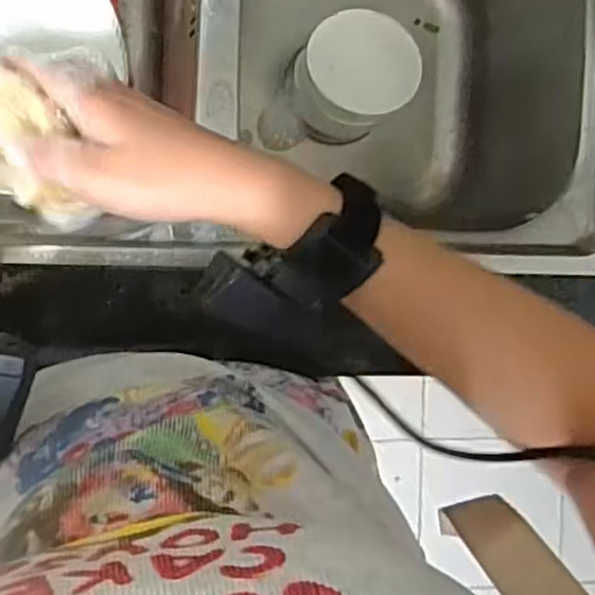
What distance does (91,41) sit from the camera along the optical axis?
17.08 inches

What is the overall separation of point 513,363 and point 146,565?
190mm

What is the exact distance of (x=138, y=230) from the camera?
0.530 m

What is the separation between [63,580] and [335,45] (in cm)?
58.9

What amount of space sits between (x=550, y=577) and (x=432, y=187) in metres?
0.504

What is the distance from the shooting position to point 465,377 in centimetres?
37.0

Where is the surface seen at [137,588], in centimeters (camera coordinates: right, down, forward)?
(-5.3, 9.3, 23.8)

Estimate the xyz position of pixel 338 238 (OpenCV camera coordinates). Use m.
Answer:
(0.017, -0.028, 0.337)

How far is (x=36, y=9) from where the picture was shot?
41.3 cm

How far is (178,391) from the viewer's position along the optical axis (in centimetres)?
40.3

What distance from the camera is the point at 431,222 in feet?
2.486

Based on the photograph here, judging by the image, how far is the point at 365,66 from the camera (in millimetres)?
708

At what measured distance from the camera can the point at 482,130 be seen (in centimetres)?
78.2

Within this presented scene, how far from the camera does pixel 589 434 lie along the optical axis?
360 mm

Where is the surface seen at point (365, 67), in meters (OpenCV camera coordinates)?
(0.062, -0.223, 0.708)
